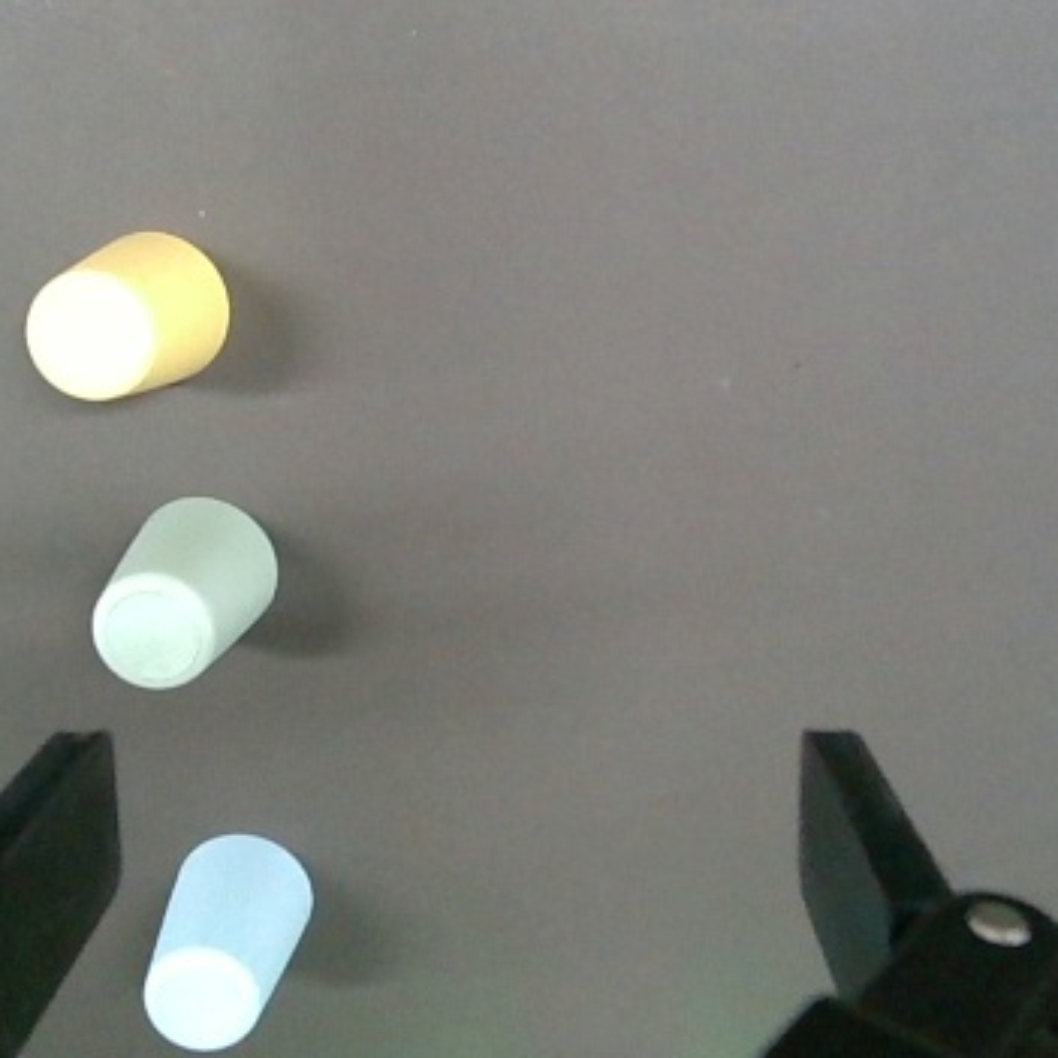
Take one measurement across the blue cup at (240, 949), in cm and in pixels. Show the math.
Actual size ~ 6.5 cm
Endpoints: (163, 921), (284, 966)
Size in pixels = sqrt((284 - 163)**2 + (966 - 921)**2) = 129 px
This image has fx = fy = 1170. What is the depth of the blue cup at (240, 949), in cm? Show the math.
Depth = focal length * actual size / size in pixels = 1170 * 6.5 / 129 = 59.0 cm
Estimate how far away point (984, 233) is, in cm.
56.4
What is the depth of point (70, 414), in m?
0.590
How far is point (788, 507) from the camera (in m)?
0.594
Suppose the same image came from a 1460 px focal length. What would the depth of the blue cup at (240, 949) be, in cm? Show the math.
Depth = focal length * actual size / size in pixels = 1460 * 6.5 / 129 = 73.6 cm
